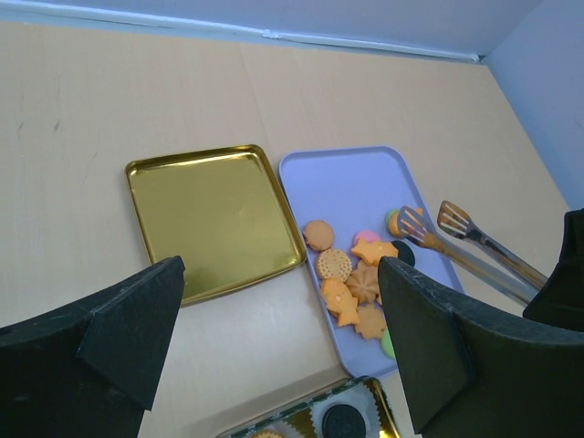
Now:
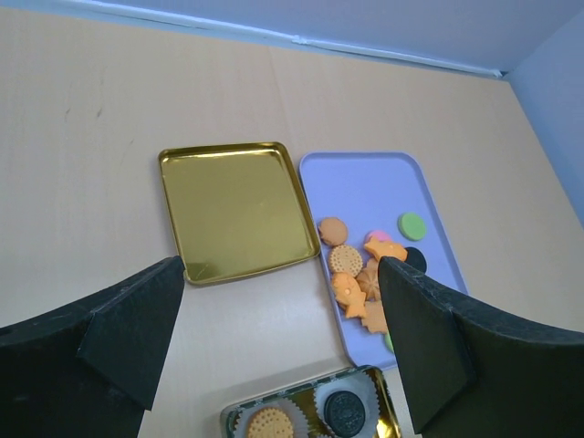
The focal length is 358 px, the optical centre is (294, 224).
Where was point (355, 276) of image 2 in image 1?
[345, 281]
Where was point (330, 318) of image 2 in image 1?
[322, 328]
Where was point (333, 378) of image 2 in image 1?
[329, 394]
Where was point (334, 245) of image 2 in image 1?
[321, 250]
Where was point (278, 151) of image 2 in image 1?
[255, 154]
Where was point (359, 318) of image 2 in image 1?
[353, 326]
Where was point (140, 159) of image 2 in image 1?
[106, 173]
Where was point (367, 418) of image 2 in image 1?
[368, 431]
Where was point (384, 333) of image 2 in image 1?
[380, 338]
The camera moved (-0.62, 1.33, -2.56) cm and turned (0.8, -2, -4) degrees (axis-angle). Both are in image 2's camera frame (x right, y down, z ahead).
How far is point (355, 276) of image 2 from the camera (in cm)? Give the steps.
Same point in image 1: (345, 281)
Lens distortion: small
With the camera's turn undone = (345, 281) rotated by (-0.8, 2, 4) degrees = (354, 290)
Shift in y = 290 - 276 = 14 px
Pixels from centre = 290 - 224 = 66 px
Depth = (focal length × move down - pixels from centre × move ahead) / shift = (358 × 1.33 - 66 × (-2.56)) / 14 = (476.14 - (-168.96)) / 14 = 645.1 / 14 = 46.1 cm
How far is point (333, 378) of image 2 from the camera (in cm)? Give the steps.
Same point in image 1: (329, 394)
Lens distortion: small
With the camera's turn undone = (329, 394) rotated by (-0.8, 2, 4) degrees = (330, 403)
Shift in y = 403 - 378 = 25 px
Pixels from centre = 403 - 224 = 179 px
Depth = (focal length × move down - pixels from centre × move ahead) / shift = (358 × 1.33 - 179 × (-2.56)) / 25 = (476.14 - (-458.24)) / 25 = 934.38 / 25 = 37.4 cm
